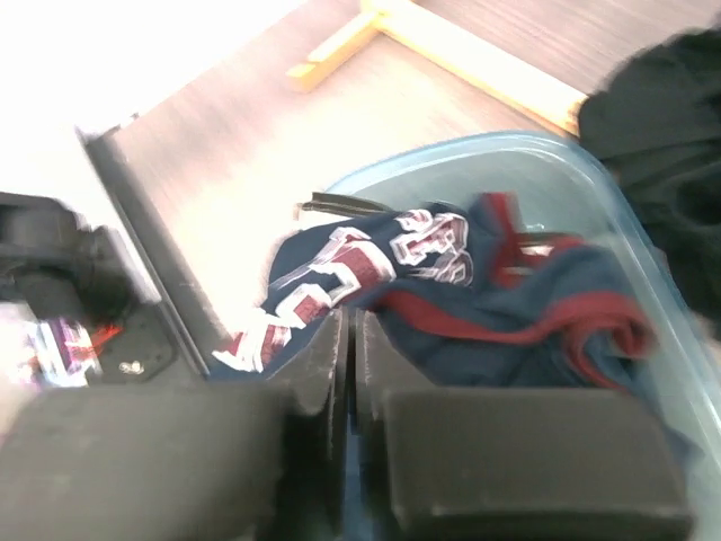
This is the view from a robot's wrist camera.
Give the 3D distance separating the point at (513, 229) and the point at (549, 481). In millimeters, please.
290 millimeters
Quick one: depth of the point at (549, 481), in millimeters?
30 millimeters
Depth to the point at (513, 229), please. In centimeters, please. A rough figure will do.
30 centimeters
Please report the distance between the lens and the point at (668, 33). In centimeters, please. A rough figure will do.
46 centimeters
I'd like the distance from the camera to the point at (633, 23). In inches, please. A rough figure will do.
19 inches
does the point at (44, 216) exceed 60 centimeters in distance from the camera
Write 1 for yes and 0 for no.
0
